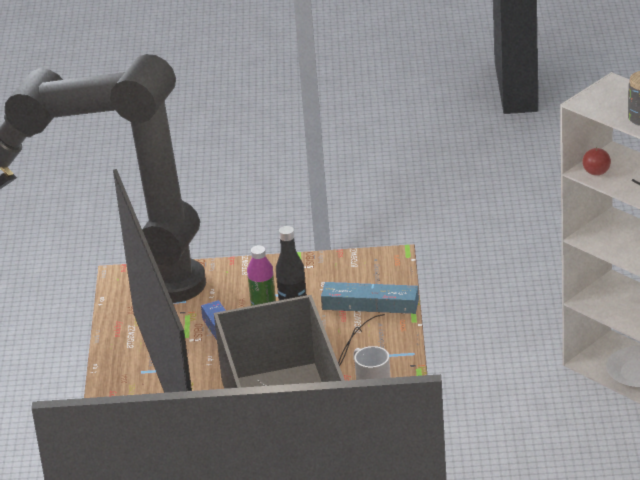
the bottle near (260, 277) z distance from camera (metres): 4.63
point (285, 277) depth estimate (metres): 4.57
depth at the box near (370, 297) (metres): 4.66
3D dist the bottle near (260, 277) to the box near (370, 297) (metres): 0.24
